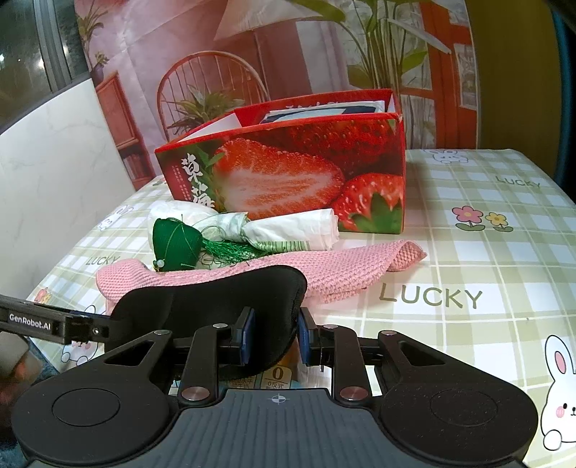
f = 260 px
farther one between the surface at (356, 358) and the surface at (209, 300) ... surface at (209, 300)
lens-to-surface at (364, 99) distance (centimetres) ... 36.8
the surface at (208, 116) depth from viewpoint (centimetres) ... 69.4
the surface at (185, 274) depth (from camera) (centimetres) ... 25.5
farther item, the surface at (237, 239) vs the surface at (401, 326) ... surface at (237, 239)
